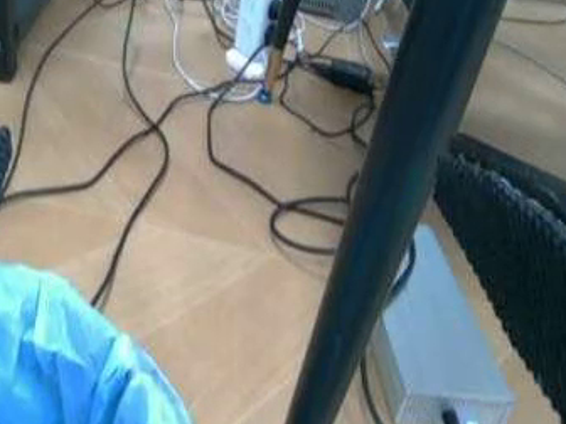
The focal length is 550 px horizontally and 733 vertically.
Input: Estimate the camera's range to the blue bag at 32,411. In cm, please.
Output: 36.4
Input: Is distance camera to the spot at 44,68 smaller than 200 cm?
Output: yes
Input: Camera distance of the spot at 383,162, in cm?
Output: 35.0
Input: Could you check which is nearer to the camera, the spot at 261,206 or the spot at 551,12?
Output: spot at 261,206
